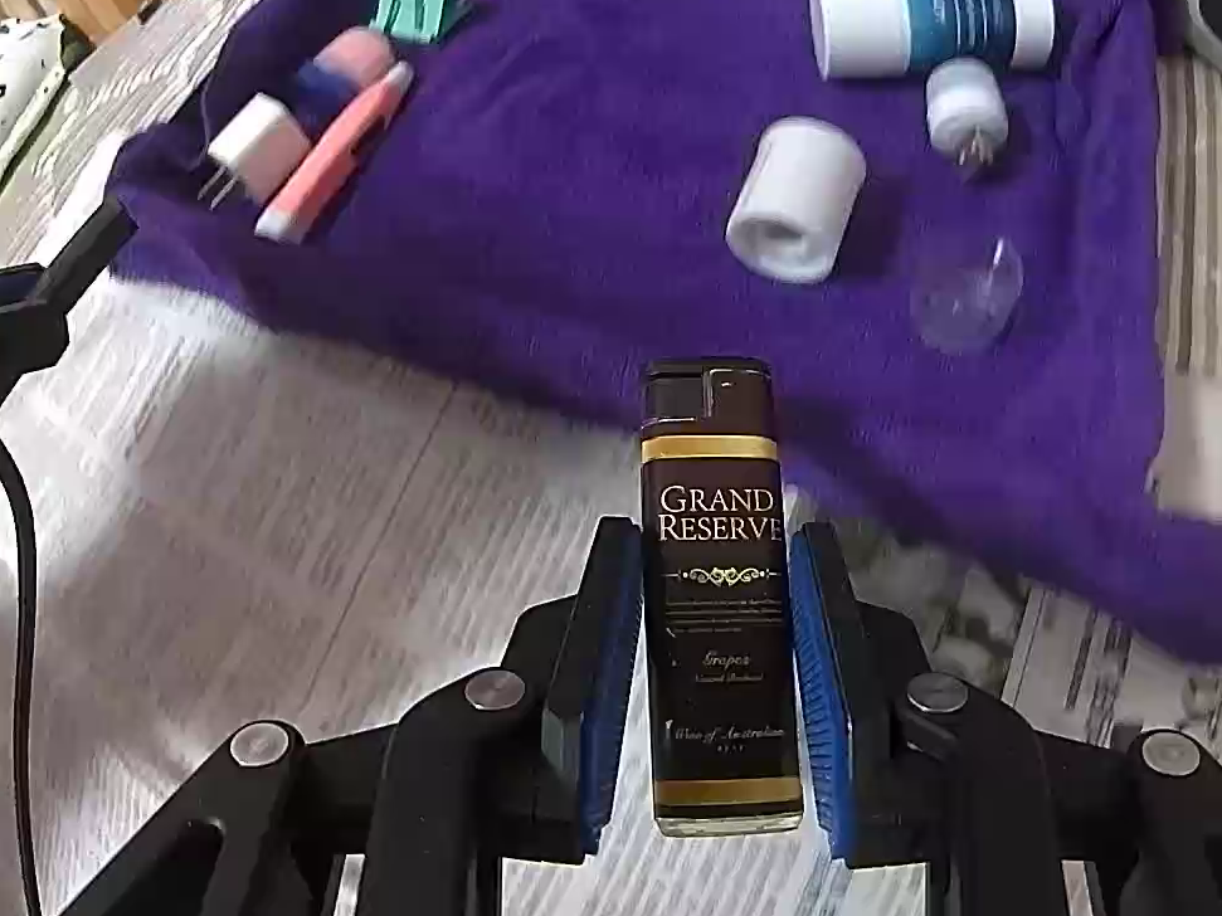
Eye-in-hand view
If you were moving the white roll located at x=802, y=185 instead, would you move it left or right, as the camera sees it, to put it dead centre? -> left
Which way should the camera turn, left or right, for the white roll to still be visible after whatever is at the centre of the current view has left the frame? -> right
